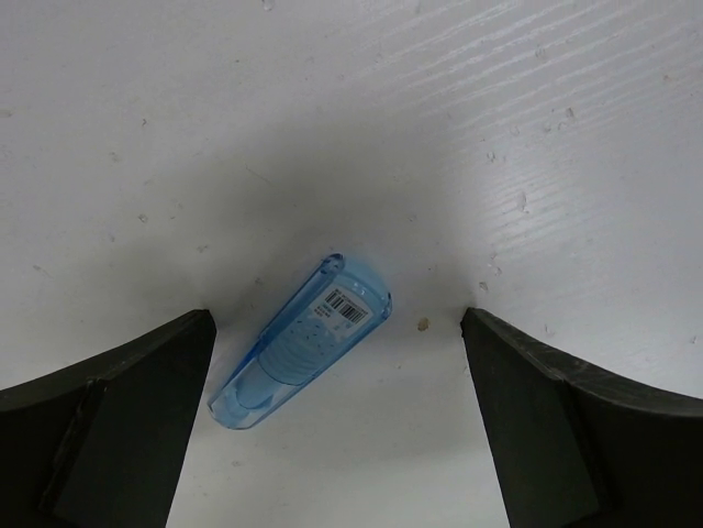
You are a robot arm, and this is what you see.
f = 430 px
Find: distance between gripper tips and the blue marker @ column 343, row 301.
2.0 cm
